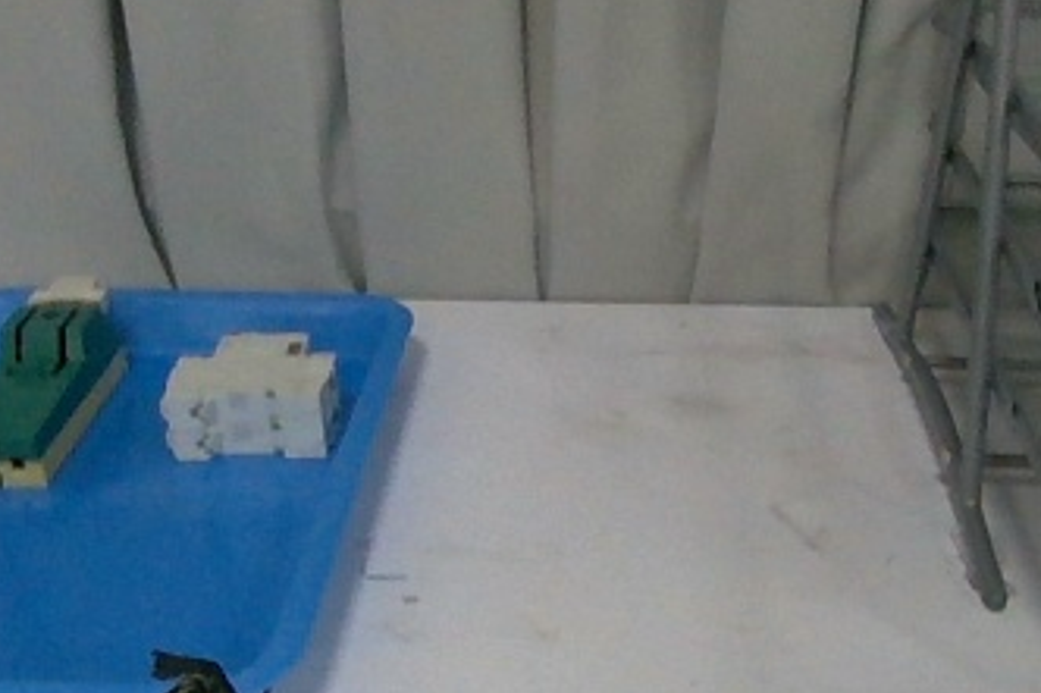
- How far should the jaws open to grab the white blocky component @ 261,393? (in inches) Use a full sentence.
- The white blocky component @ 261,393 is roughly 3.3 inches across.
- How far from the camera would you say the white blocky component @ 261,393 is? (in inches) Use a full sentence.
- The camera sees the white blocky component @ 261,393 at a depth of 23.8 inches.
